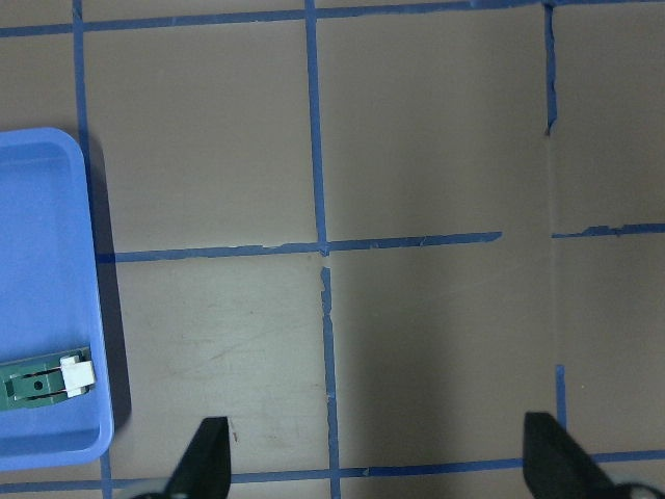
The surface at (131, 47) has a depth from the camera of 49 centimetres.
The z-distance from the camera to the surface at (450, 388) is 51 centimetres.
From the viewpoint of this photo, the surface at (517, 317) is 50 centimetres away.
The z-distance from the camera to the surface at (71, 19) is 49 centimetres.
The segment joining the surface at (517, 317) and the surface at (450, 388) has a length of 10 centimetres.
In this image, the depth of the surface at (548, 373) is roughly 50 centimetres.
